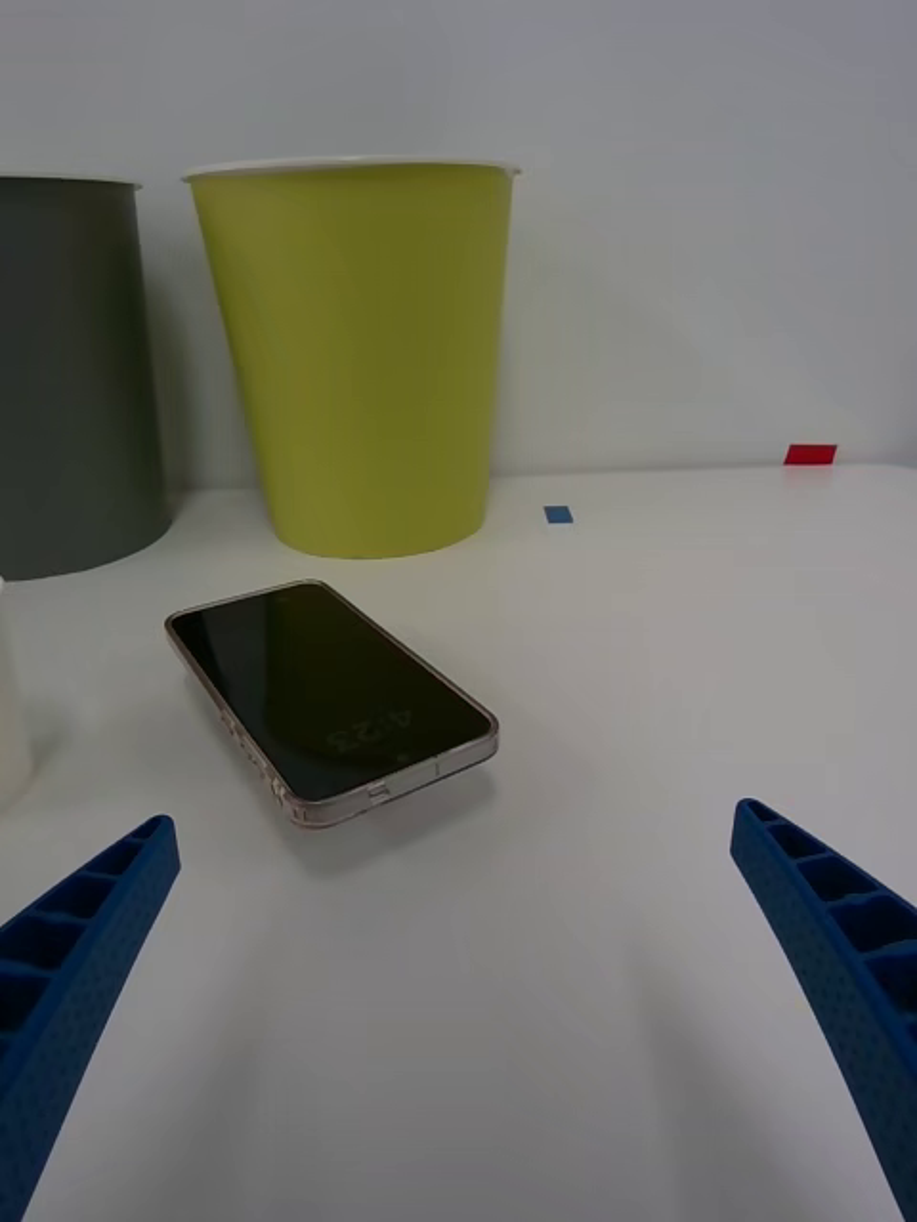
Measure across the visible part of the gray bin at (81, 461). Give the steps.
Actual size ≈ 23.0 cm
Edges: (84, 180), (84, 568)
Apparent size = 568 − 180 = 388 px
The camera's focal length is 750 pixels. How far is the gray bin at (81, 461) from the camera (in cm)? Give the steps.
Depth = focal length × actual size ÷ apparent size = 750 × 23.0 ÷ 388 = 44.5 cm
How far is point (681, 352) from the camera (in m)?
0.618
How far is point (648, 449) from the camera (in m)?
0.657
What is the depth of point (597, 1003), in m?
0.210
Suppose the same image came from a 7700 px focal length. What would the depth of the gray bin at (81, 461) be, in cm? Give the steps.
Depth = focal length × actual size ÷ apparent size = 7700 × 23.0 ÷ 388 = 456.4 cm
